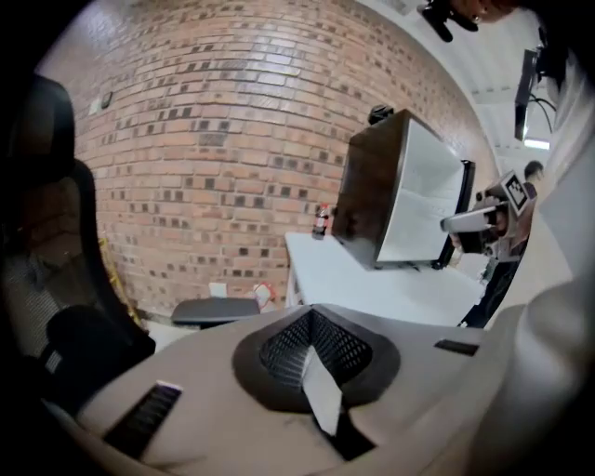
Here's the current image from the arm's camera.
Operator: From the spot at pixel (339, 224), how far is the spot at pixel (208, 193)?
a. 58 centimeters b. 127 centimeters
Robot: a
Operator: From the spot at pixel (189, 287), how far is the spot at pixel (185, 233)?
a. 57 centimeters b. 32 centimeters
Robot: b
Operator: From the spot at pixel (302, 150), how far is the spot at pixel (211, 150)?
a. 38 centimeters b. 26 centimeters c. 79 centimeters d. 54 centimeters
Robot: a
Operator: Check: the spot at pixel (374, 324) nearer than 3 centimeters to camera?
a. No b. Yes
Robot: a
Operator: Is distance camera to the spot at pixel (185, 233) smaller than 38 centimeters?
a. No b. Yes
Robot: a
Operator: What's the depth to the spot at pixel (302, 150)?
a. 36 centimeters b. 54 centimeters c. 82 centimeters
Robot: b
